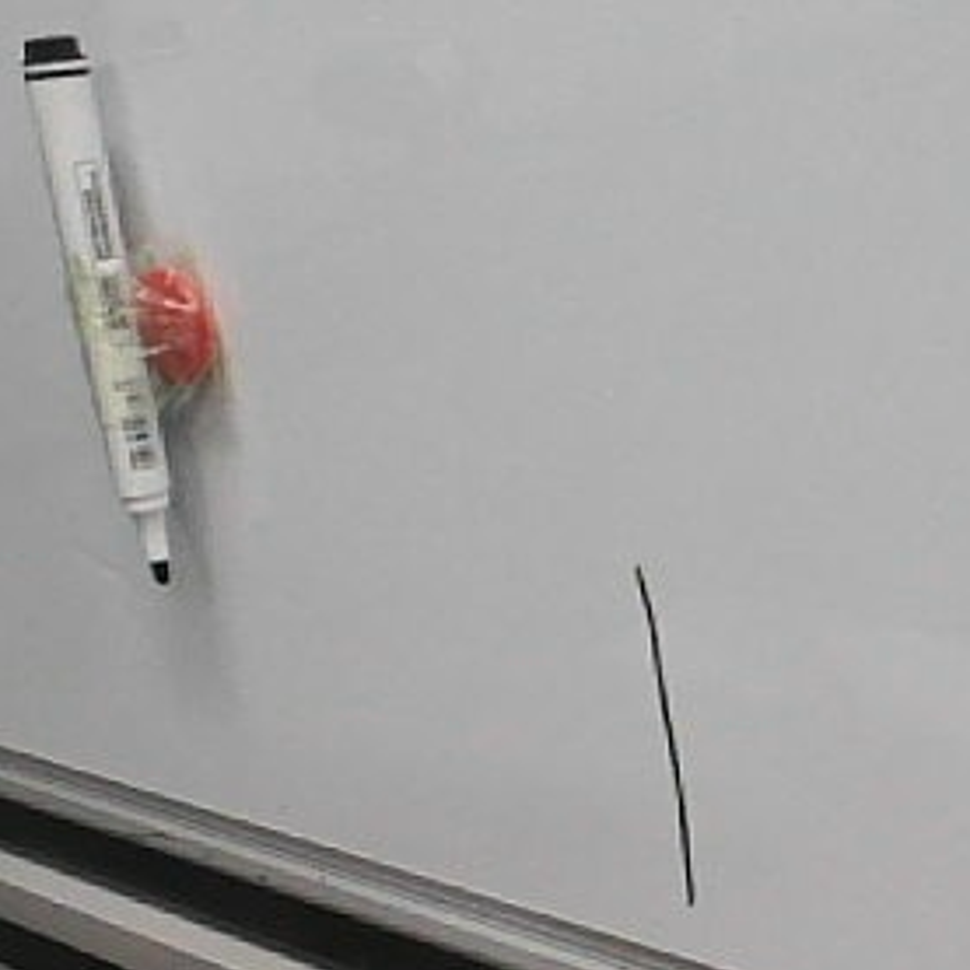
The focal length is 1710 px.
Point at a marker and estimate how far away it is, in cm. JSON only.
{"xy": [61, 96], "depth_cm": 40.9}
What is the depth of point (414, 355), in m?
0.40
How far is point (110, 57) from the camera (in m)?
0.42
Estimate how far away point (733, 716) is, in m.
0.38
